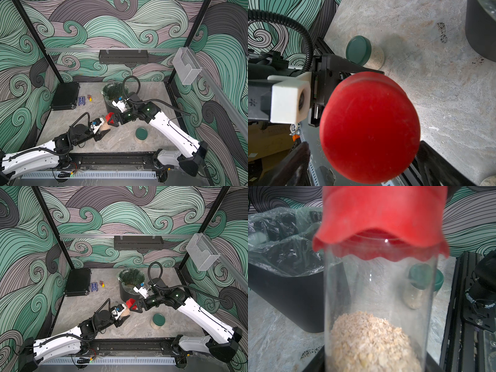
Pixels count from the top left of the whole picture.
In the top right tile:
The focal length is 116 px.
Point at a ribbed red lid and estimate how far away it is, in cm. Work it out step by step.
Position in the image: (369, 127)
Edge pixels: (326, 156), (411, 102)
Size in the image = sqrt((411 - 326)**2 + (156 - 102)**2) = 101 px
Actual size ~ 6.0 cm
Depth = focal length * actual size / size in the image = 116 * 6.0 / 101 = 6.9 cm
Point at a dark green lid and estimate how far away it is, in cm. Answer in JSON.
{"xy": [358, 49], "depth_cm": 32.5}
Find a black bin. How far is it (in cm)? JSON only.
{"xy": [492, 41], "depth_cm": 18.4}
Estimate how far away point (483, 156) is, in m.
0.240
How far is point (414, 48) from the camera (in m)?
0.344
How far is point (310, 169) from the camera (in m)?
0.602
